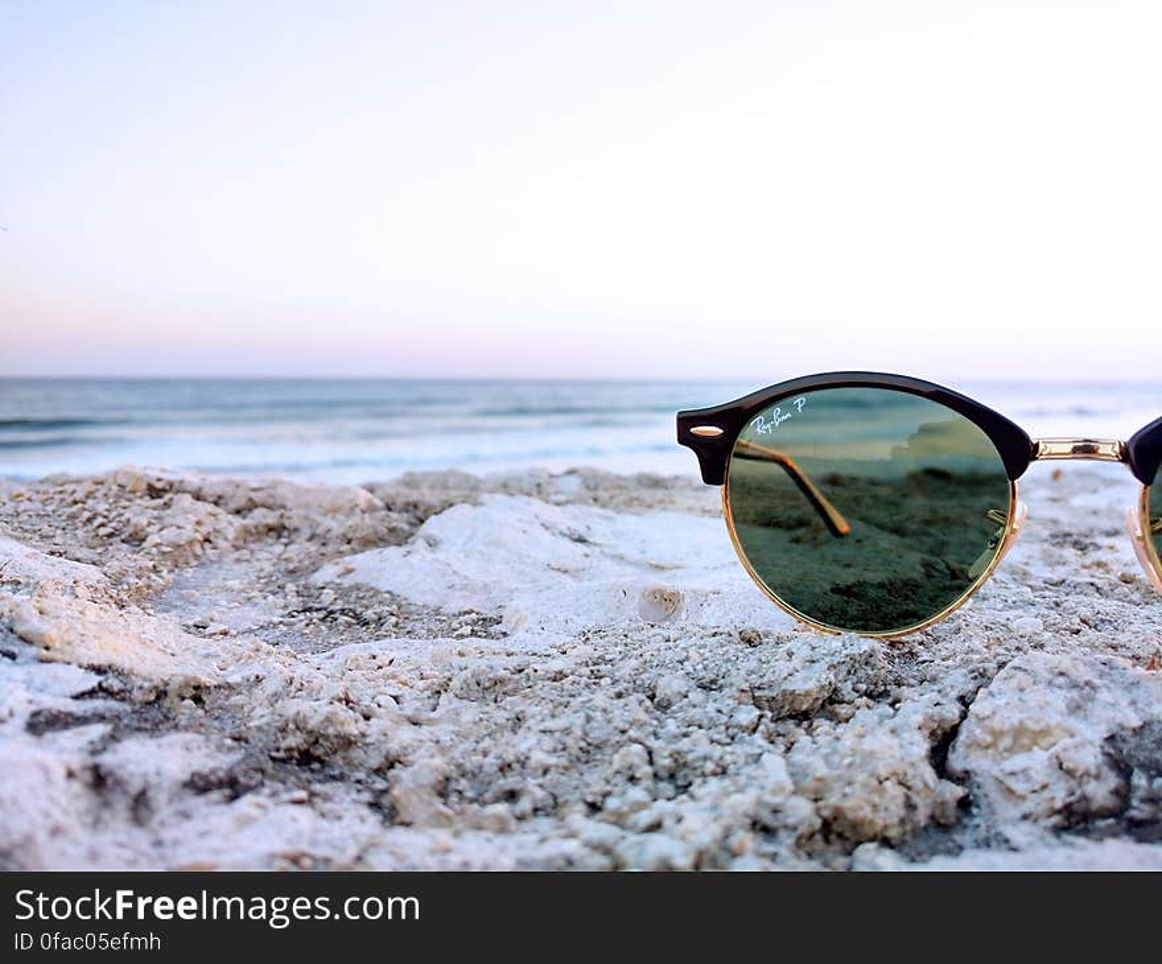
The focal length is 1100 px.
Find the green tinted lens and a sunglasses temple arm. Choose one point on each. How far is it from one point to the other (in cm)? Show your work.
Green tinted lens: at (866, 505), depth ~ 21.7 cm
Sunglasses temple arm: at (798, 481), depth ~ 21.2 cm
Gap across the image ~ 1.5 cm
Depth gap = 21.7 - 21.2 = 0.5 cm
Distance = sqrt(gap across the image**2 + depth gap**2) = sqrt(1.5**2 + 0.5**2) = 1.6 cm
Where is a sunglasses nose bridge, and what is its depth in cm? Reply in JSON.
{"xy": [1079, 449], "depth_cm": 19.0}
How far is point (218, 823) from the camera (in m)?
0.13
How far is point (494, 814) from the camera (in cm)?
14.4
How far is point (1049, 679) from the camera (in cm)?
16.4
